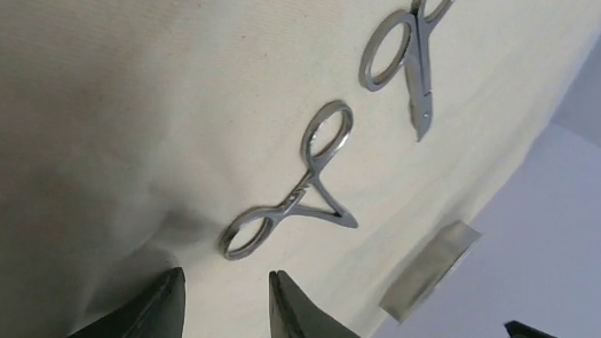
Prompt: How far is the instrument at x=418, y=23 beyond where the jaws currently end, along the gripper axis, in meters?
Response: 0.070

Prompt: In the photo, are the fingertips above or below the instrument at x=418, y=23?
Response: Below.

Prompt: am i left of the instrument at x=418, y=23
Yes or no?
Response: Yes.

